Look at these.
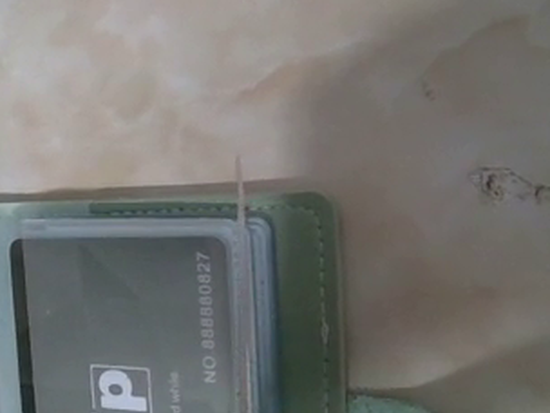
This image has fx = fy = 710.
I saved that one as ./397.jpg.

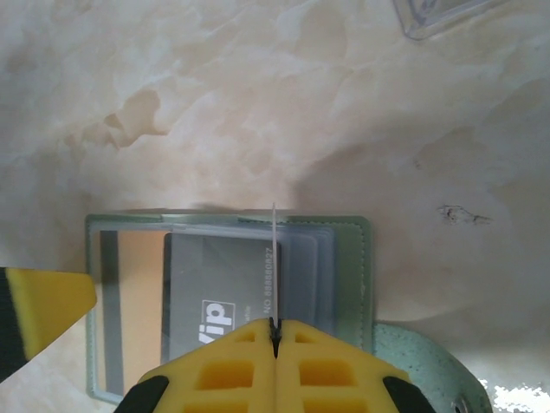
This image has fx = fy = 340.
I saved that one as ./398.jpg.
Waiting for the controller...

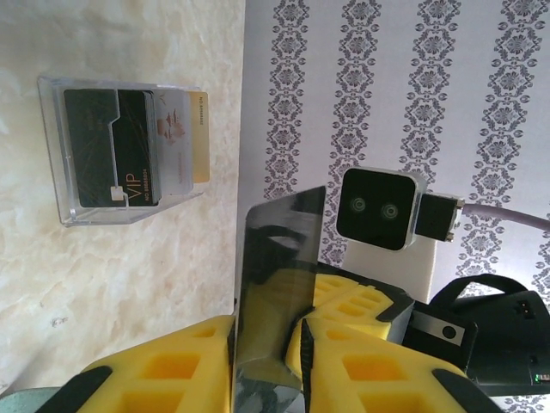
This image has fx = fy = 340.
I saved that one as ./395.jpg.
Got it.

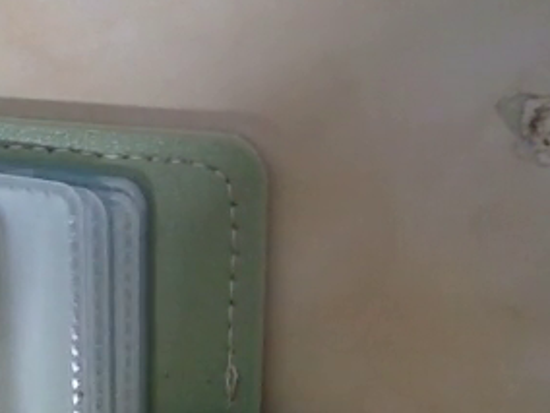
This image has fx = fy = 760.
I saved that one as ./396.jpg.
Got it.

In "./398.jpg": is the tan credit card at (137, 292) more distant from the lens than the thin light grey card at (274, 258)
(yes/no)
Yes.
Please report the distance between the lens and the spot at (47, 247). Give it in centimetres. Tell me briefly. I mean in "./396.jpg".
9 cm from the camera.
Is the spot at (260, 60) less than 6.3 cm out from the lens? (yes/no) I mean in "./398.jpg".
No.
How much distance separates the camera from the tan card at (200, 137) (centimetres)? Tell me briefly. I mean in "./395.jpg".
It's about 32 cm away.
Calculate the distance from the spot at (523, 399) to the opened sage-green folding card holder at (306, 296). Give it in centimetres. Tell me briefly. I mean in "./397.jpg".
I get 4 cm.
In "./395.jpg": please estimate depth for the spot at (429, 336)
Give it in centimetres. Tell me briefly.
Around 17 cm.
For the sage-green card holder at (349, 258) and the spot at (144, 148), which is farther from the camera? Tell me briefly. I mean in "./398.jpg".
the spot at (144, 148)
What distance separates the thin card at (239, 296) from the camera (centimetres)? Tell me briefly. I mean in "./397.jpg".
The depth is 14 cm.
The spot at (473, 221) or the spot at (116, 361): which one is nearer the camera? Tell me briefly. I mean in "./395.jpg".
Going with the spot at (116, 361).
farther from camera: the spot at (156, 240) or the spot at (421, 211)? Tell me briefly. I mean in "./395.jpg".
The spot at (156, 240) is further away.
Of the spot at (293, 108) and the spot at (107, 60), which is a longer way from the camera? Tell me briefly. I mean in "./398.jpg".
The spot at (107, 60).
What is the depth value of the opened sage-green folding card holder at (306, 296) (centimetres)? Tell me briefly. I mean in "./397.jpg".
14 cm from the camera.
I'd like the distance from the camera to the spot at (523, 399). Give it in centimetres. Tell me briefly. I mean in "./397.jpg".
Approximately 13 cm.
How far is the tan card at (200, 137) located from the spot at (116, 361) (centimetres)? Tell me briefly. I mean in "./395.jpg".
It comes to 27 cm.
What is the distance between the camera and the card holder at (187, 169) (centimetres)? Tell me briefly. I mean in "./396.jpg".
Approximately 8 cm.
